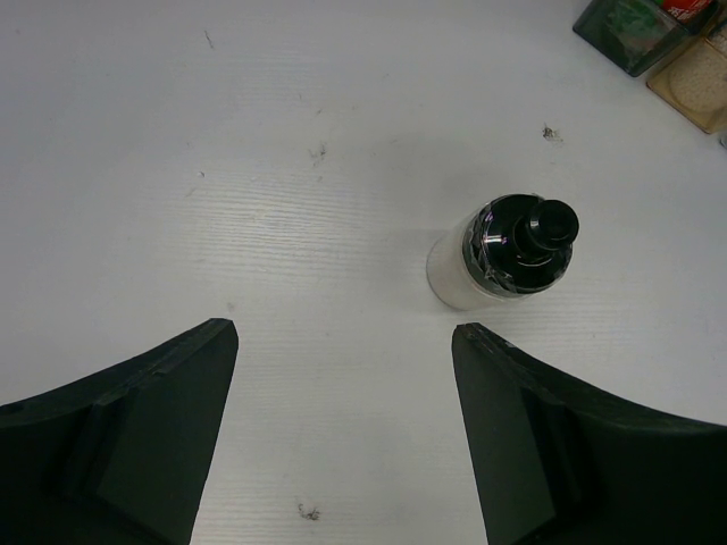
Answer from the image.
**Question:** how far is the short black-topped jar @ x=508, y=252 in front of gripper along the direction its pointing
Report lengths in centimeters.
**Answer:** 7.7 cm

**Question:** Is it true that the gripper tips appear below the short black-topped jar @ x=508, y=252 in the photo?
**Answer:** yes

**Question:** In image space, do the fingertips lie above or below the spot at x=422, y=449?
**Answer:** above

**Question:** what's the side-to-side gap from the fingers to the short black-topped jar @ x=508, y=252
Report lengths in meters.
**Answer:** 0.083 m to the right

